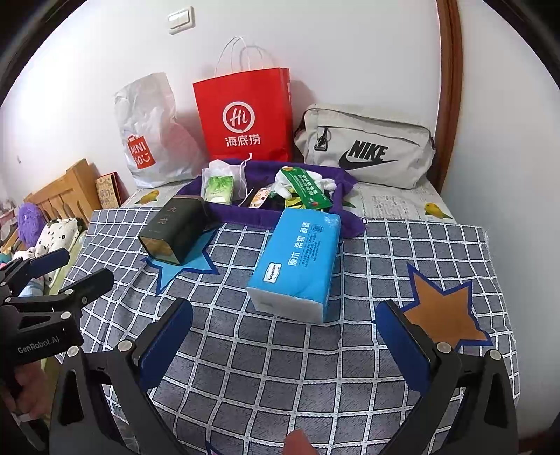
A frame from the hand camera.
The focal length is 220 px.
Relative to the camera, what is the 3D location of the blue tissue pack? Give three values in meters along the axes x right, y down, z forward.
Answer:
[0.007, 0.046, 0.233]
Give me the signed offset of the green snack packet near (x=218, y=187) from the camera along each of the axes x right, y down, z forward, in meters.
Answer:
[-0.136, -0.106, 0.425]
